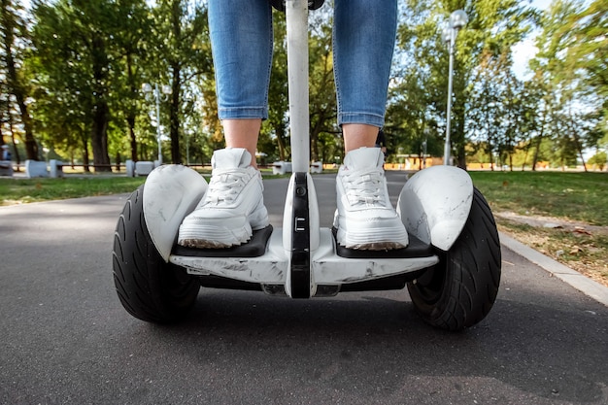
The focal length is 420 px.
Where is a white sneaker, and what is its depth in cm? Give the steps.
Location: (366, 204)
Edge pixels: (355, 150), (375, 250)
Size in pixels = sqrt((375 - 355)**2 + (250 - 150)**2) = 102 px
True size ~ 16.1 cm
Distance from the camera = focal length * true size / size in pixels = 420 * 16.1 / 102 = 66.3 cm
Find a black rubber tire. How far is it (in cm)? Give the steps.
Location: (462, 275)
Edge pixels: (437, 326), (490, 211)
Size in pixels = sqrt((490 - 437)**2 + (326 - 211)**2) = 127 px
True size ~ 18.7 cm
Distance from the camera = focal length * true size / size in pixels = 420 * 18.7 / 127 = 61.8 cm
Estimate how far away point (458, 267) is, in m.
0.604
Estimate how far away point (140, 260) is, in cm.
60.3
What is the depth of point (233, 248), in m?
0.608
